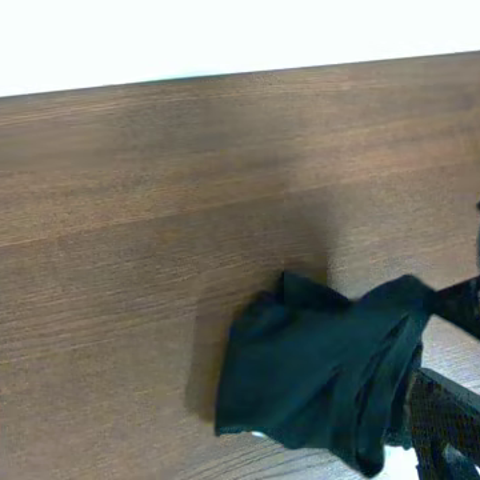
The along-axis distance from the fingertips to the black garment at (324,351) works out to 23.6 centimetres.
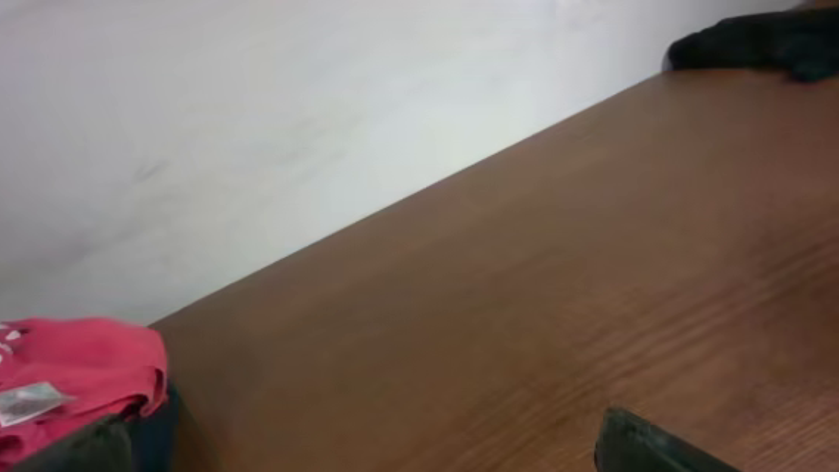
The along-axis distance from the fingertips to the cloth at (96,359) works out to 20.9 centimetres.
